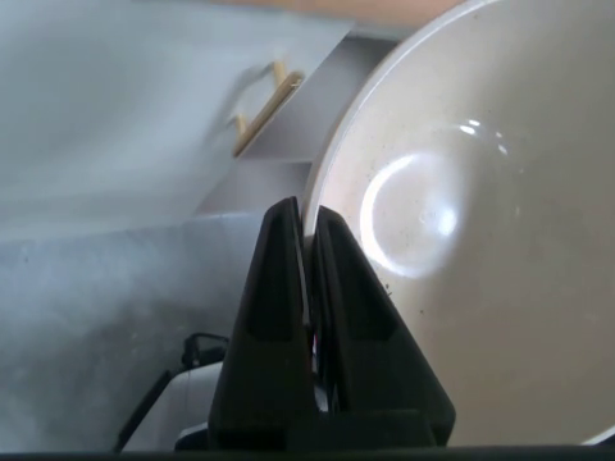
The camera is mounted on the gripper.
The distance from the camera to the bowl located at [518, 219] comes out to 0.162 m.
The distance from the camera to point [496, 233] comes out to 0.164 m.
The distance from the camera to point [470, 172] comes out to 0.159 m.
